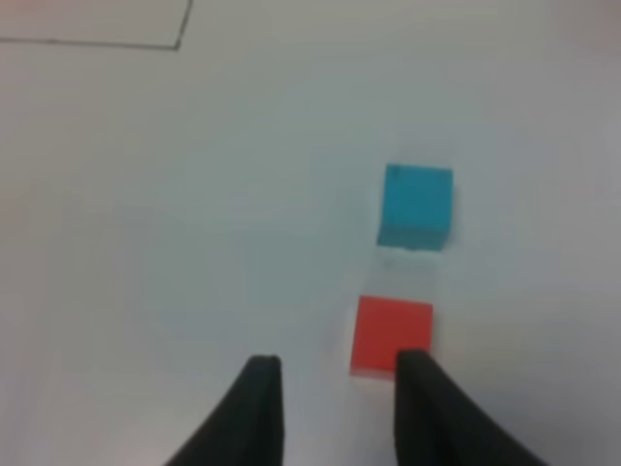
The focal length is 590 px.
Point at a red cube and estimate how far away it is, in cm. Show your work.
Position in the image: (390, 333)
Endpoints: (354, 334), (431, 343)
Size in the image = sqrt((431 - 354)^2 + (343 - 334)^2) = 78 px
Actual size ≈ 3.9 cm
Depth = focal length * actual size / size in the image = 590 * 3.9 / 78 = 29.5 cm
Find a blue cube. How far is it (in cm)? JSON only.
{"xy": [417, 204], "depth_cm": 33.6}
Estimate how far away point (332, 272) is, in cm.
36.1
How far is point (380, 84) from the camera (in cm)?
41.7
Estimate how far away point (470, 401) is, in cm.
9.5
